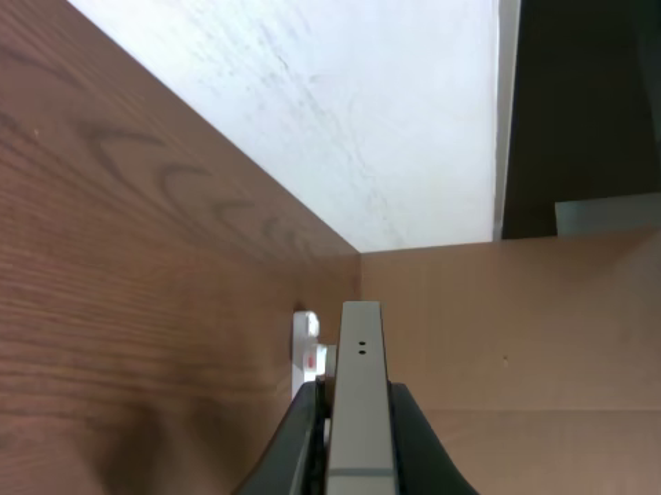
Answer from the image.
Which is nearer to us in this shot, the surface at (489, 147) or the surface at (503, 406)?

surface at (489, 147)

Which is nearer to us in this shot, the surface at (25, 22) or the surface at (284, 310)?

surface at (25, 22)

Which is nearer to us in this shot, the surface at (288, 278) or the surface at (471, 80)?

surface at (471, 80)

Can you tell how far the surface at (613, 308) is from the camera, in mm? No need to be exact. Digits only.

977

what's the real distance the surface at (503, 406) to the surface at (471, 80)
[mm] No need to be exact. Digits only.

800

